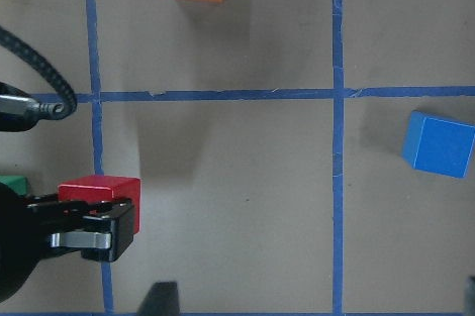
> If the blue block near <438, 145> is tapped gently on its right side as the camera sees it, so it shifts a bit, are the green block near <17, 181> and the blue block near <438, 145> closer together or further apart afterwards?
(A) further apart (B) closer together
B
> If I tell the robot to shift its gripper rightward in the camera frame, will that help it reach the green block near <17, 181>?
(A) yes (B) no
B
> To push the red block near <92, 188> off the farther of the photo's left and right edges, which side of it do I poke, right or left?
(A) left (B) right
A
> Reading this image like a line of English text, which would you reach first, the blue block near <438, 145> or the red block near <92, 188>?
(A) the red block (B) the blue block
A
